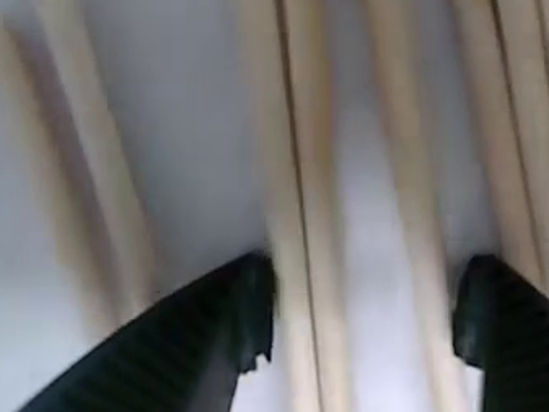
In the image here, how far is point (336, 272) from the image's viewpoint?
0.14 meters

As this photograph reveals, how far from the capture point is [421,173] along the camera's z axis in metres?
0.13

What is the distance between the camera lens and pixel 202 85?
0.13 m

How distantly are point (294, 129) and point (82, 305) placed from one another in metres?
0.05

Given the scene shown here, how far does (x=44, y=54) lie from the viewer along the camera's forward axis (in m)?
0.12

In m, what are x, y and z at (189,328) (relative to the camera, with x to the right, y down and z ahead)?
(-0.013, 0.018, 0.113)

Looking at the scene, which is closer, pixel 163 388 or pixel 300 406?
pixel 163 388

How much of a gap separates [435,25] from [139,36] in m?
0.05

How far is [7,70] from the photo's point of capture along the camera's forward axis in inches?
4.77

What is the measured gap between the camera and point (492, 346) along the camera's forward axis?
0.11 meters

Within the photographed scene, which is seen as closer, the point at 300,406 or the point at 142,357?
the point at 142,357

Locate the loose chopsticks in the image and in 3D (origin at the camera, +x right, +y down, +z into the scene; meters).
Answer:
[298,98], at (0.004, -0.019, 0.127)

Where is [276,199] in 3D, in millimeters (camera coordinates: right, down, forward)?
(0, -1, 133)

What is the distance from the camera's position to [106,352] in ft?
0.35

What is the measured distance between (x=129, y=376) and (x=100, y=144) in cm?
4.2

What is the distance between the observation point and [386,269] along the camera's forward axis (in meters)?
0.14

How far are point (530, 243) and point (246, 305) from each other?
5.7 cm
